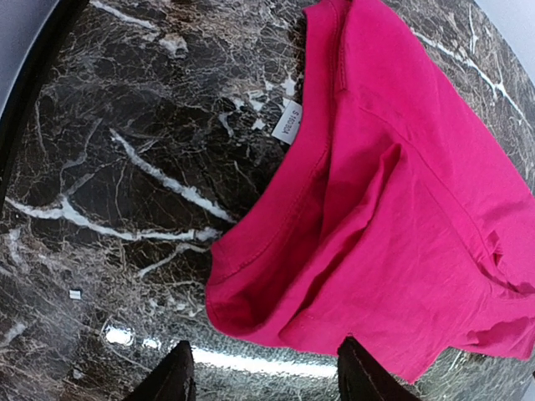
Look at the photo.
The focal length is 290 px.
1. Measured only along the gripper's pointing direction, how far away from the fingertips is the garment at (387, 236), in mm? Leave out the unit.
70
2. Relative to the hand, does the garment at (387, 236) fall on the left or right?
right
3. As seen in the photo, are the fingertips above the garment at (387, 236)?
no
